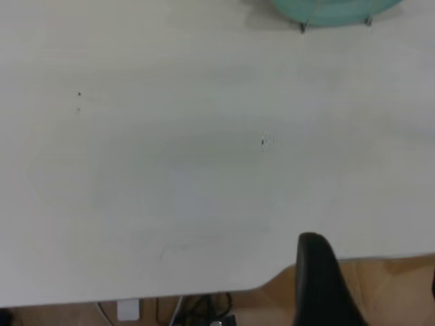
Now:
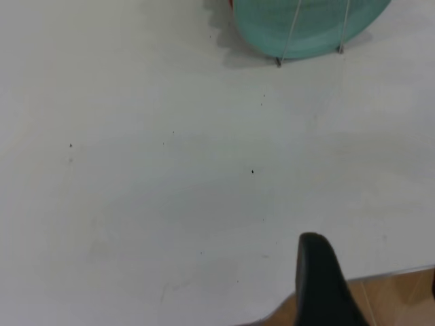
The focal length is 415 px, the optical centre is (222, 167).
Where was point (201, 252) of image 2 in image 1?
[202, 217]
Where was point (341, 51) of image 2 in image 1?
[369, 24]
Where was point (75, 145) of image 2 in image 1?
[84, 94]
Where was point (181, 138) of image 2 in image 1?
[193, 98]
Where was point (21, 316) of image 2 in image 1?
[22, 258]
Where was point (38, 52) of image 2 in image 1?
out of view
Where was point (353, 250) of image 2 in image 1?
[351, 231]
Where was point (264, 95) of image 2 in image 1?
[283, 62]
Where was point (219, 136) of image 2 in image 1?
[232, 101]
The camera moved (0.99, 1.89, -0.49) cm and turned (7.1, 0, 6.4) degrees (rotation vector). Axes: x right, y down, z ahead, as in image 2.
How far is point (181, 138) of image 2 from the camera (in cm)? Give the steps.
Match in image 1: (193, 98)
Lens distortion: small
Without the rotation = (193, 98) rotated by (-7.1, 0, -6.4) degrees = (189, 154)
Disparity in y = 154 - 138 = 16 px
Pixels from centre = 154 - 167 = -13 px
Depth = (focal length * move down - pixels from centre * move ahead) / disparity = (415 * 1.89 - (-13) * (-0.49)) / 16 = (784.35 - 6.37) / 16 = 777.98 / 16 = 48.6 cm
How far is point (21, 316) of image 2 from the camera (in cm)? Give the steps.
Match in image 1: (22, 258)
Lens distortion: small
Without the rotation = (22, 258) rotated by (-7.1, 0, -6.4) degrees = (29, 337)
Disparity in y = 337 - 316 = 21 px
Pixels from centre = 337 - 167 = 170 px
Depth = (focal length * move down - pixels from centre * move ahead) / disparity = (415 * 1.89 - 170 * (-0.49)) / 21 = (784.35 - (-83.3)) / 21 = 867.65 / 21 = 41.3 cm
